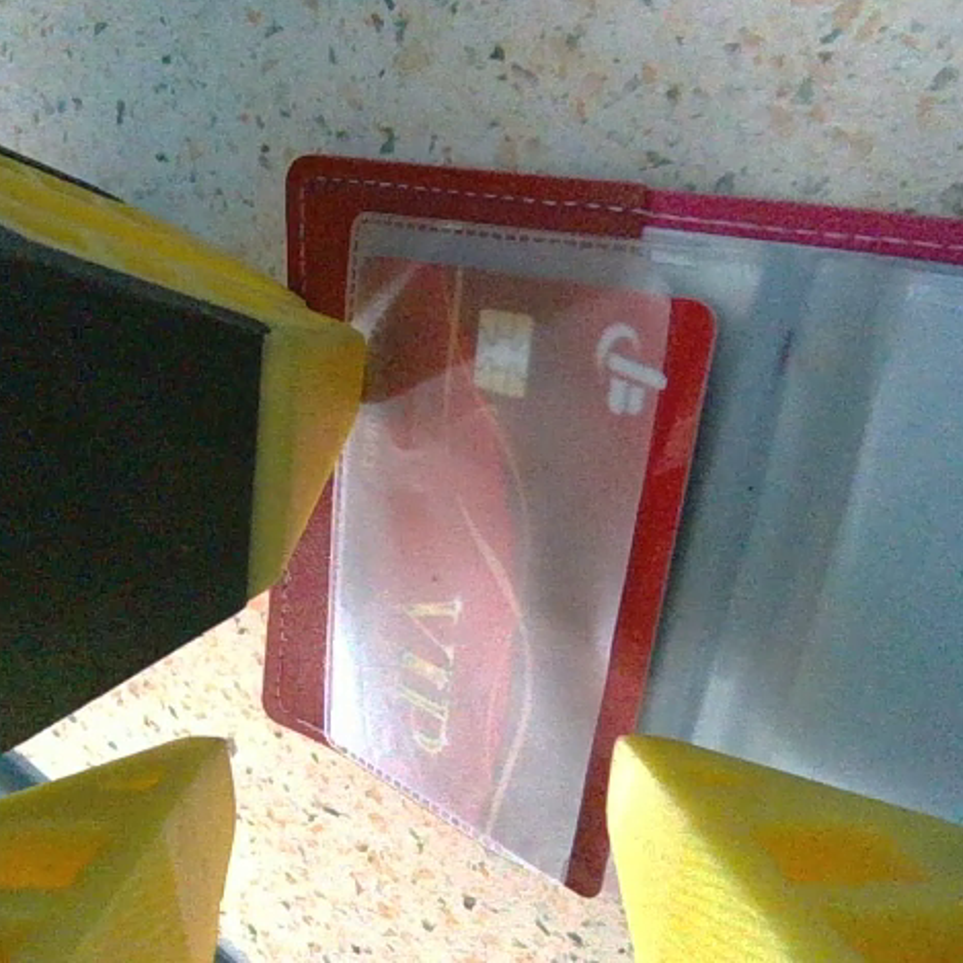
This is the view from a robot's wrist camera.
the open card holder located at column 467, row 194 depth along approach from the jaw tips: 2 in
